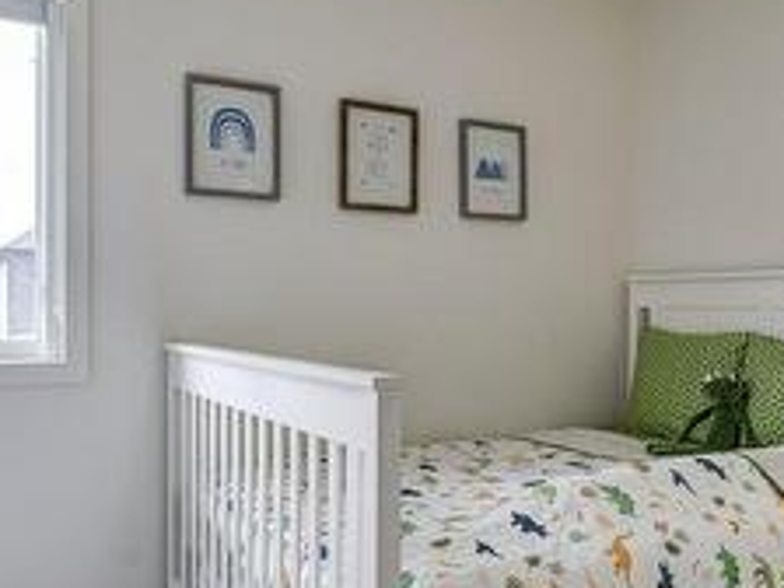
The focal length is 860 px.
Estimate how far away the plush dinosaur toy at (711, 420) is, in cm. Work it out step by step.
Endpoints: (650, 445), (757, 445)
True size ≈ 33.8 cm
Size in pixels = 757 − 650 = 107 px
Distance from the camera = focal length × true size ÷ size in pixels = 860 × 33.8 ÷ 107 = 271.7 cm
